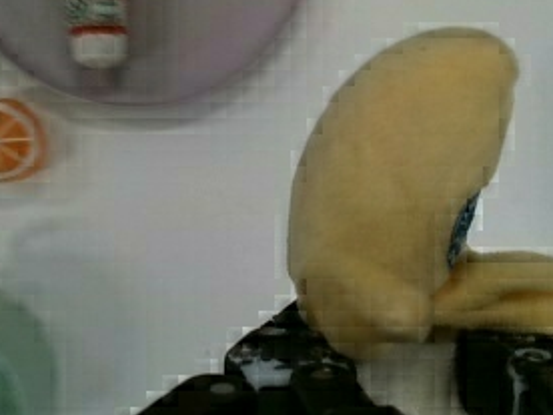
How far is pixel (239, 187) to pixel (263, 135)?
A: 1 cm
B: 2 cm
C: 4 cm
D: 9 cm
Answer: C
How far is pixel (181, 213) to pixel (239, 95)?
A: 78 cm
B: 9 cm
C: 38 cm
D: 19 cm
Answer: B
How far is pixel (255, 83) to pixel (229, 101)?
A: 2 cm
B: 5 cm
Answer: A
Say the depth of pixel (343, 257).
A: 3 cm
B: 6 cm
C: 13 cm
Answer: C
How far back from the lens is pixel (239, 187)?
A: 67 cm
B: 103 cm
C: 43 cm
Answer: C
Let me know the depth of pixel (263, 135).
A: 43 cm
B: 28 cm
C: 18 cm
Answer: A
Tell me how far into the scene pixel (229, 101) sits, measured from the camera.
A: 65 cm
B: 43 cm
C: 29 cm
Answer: B
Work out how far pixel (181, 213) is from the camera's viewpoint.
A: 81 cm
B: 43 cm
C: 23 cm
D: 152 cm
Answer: B
